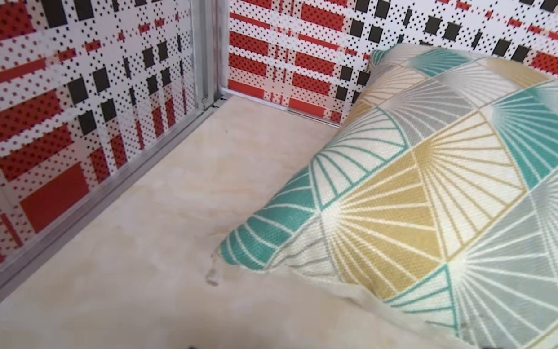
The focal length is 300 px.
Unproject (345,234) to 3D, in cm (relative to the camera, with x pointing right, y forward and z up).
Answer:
(4.0, 17.6, -3.4)

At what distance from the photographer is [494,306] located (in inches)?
6.21

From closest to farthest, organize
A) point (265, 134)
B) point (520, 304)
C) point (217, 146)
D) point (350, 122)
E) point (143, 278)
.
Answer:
point (520, 304) < point (350, 122) < point (143, 278) < point (217, 146) < point (265, 134)

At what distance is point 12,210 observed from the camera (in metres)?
0.322

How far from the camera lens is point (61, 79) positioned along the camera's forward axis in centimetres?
33.5

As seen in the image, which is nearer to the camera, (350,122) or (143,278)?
(350,122)

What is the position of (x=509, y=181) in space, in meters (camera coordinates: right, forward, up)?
(0.151, 0.174, -0.004)

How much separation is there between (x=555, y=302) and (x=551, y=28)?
0.415m

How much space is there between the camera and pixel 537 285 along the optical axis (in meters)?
0.155

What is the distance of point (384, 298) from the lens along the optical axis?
6.98 inches

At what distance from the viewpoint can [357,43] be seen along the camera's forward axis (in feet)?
1.576

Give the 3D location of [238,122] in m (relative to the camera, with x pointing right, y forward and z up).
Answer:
(-0.055, 0.475, 0.070)

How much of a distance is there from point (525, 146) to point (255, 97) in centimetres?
45.8

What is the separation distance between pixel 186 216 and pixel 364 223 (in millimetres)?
210

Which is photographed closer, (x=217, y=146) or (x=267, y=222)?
(x=267, y=222)

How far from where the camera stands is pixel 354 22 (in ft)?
1.527

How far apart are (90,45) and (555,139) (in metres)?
0.430

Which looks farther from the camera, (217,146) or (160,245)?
(217,146)

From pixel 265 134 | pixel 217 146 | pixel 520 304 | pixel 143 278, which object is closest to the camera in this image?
pixel 520 304

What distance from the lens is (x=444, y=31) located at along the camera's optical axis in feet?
1.408

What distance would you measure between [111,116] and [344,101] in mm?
341

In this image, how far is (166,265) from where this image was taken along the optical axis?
282 mm

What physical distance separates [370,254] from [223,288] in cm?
14.6
